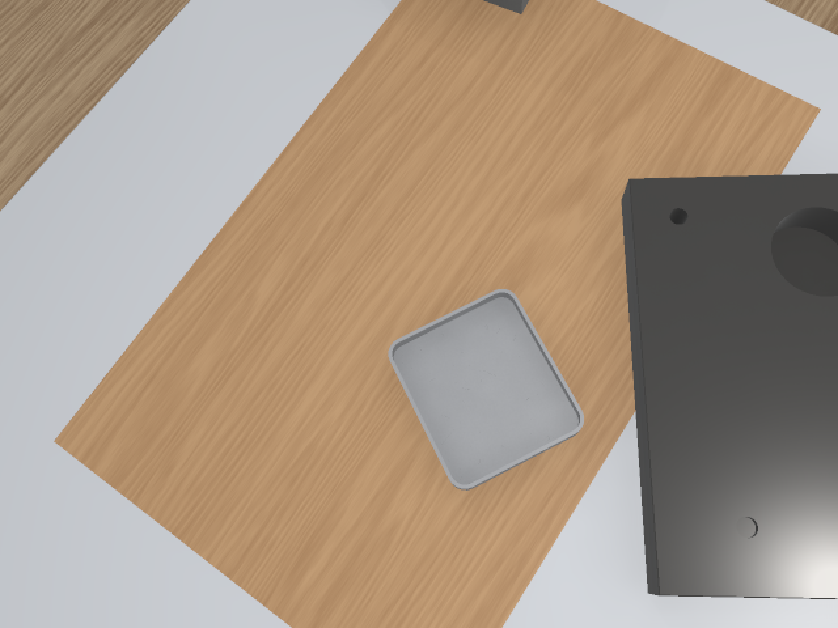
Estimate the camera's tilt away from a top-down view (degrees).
18°
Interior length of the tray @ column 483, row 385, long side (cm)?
8.1 centimetres
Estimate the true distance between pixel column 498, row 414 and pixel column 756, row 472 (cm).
12.3 centimetres
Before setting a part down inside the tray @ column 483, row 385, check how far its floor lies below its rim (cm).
0.8 centimetres
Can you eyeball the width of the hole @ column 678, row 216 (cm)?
0.9 centimetres
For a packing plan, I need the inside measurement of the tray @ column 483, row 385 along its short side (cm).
7.0 centimetres
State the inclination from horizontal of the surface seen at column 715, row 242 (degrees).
0°
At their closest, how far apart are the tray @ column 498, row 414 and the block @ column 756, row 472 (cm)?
2.7 centimetres
